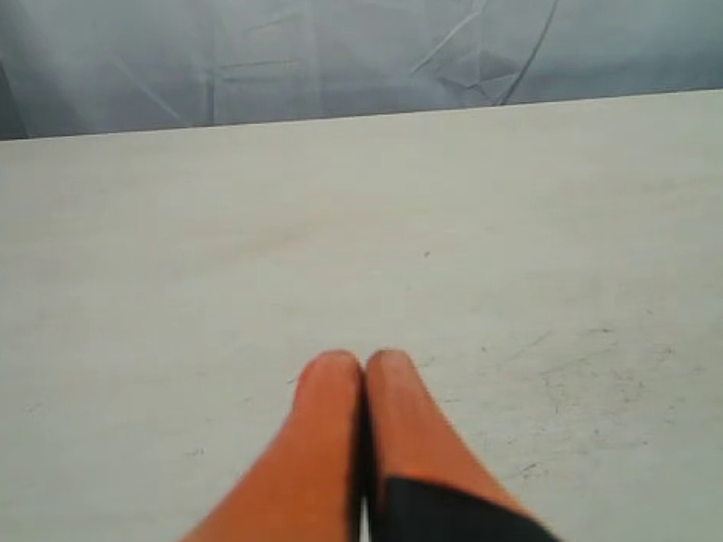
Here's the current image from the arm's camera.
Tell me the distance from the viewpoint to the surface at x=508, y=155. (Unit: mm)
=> It's roughly 597 mm from the lens.
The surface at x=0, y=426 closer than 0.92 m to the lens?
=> yes
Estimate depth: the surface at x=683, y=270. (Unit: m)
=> Looks like 0.459 m.
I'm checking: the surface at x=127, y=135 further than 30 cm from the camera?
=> yes
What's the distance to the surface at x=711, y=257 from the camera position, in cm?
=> Looks like 46.9 cm.
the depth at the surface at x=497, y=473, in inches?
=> The depth is 13.5 in.
